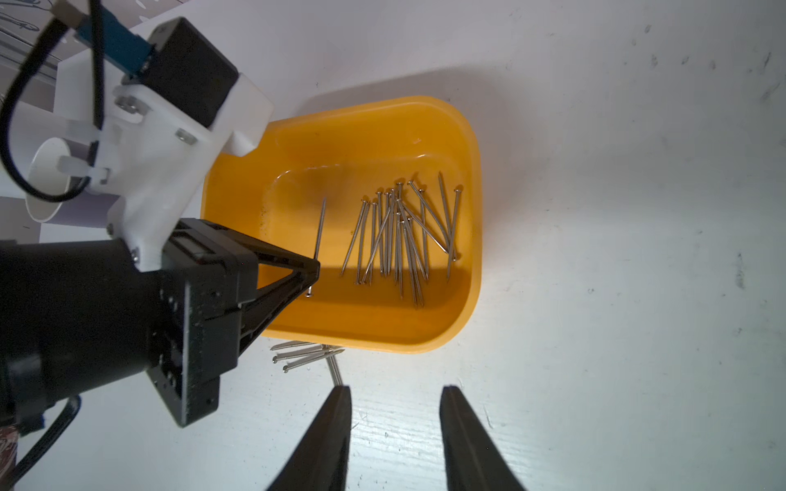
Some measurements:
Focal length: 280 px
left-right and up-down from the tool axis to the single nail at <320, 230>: 3.0 inches left, 1.0 inches down
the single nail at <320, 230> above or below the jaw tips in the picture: above
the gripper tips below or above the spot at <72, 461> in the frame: above
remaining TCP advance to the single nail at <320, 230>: 7.6 inches
